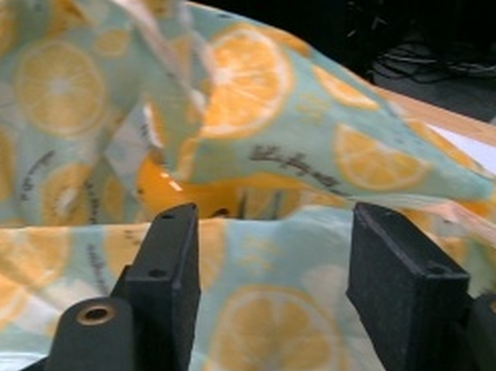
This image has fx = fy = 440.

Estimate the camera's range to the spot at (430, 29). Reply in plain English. From where the picture was taken, the spot at (430, 29) is about 1.78 metres away.
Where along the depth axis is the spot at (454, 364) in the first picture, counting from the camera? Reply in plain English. The range from the camera to the spot at (454, 364) in the first picture is 0.07 metres.
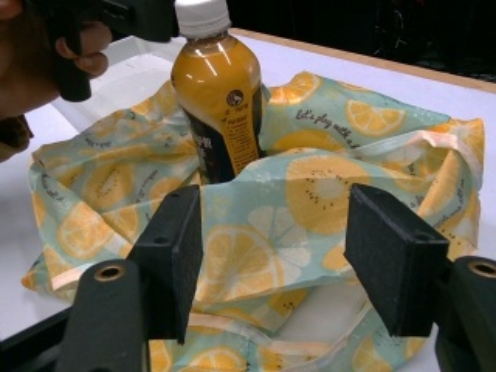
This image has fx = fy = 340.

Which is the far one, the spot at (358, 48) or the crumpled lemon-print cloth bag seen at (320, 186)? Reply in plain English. Depth comparison of the spot at (358, 48) and the crumpled lemon-print cloth bag seen at (320, 186): the farther is the spot at (358, 48).
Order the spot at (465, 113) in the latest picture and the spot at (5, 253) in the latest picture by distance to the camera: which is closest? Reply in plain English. Of the spot at (465, 113) in the latest picture and the spot at (5, 253) in the latest picture, the shallower in depth is the spot at (5, 253) in the latest picture.
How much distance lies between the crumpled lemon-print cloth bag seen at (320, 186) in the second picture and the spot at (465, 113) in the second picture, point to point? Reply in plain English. Taking depth into account, the crumpled lemon-print cloth bag seen at (320, 186) in the second picture and the spot at (465, 113) in the second picture are 0.28 metres apart.
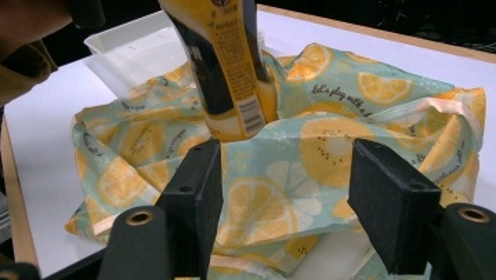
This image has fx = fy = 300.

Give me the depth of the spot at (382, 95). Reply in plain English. The distance from the camera to the spot at (382, 95) is 0.20 metres.
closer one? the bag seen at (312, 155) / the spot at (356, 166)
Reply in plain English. Out of the bag seen at (312, 155) and the spot at (356, 166), closest to the camera is the spot at (356, 166).
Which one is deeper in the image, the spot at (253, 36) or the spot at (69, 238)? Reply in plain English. Checking the spot at (69, 238) against the spot at (253, 36), the farther from the camera turns out to be the spot at (69, 238).
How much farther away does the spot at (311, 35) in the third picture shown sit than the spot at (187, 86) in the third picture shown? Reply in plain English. From the viewpoint, the spot at (311, 35) in the third picture shown is farther than the spot at (187, 86) in the third picture shown by approximately 0.19 metres.
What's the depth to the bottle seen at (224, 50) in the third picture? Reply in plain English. From where the picture was taken, the bottle seen at (224, 50) in the third picture is about 0.19 metres away.
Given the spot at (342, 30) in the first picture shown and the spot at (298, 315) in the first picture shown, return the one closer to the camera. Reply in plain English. From the camera's viewpoint, the closer of the spot at (342, 30) in the first picture shown and the spot at (298, 315) in the first picture shown is the spot at (298, 315) in the first picture shown.
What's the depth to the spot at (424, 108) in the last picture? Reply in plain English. From the lens, the spot at (424, 108) in the last picture is about 0.17 metres away.
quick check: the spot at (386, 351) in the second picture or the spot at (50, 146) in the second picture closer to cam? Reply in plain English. Of the spot at (386, 351) in the second picture and the spot at (50, 146) in the second picture, the lower depth value goes to the spot at (386, 351) in the second picture.
